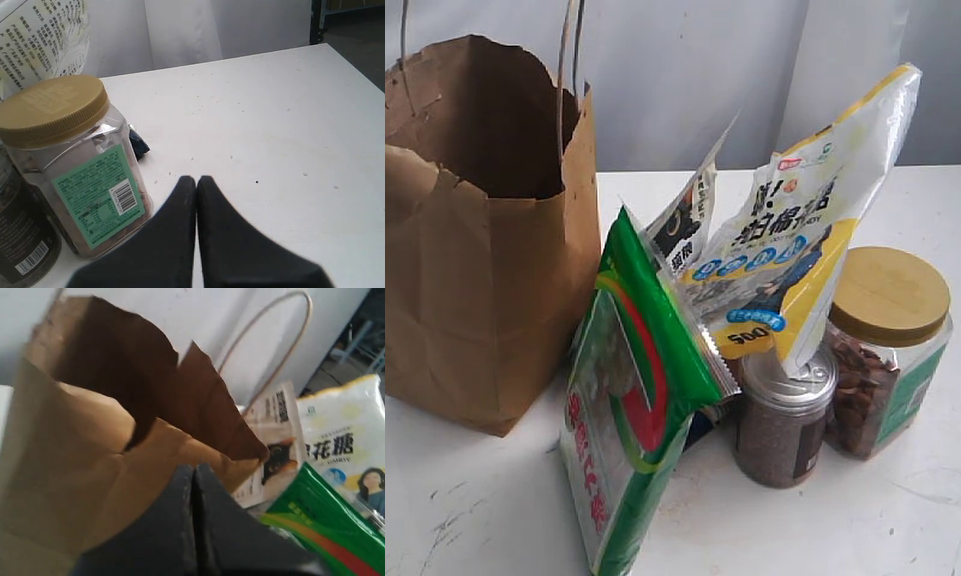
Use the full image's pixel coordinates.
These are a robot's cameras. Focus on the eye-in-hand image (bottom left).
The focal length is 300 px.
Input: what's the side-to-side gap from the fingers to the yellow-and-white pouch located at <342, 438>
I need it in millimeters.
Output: My estimate is 201 millimeters to the right.
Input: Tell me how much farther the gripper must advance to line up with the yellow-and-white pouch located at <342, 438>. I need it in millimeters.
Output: 264 millimeters more.
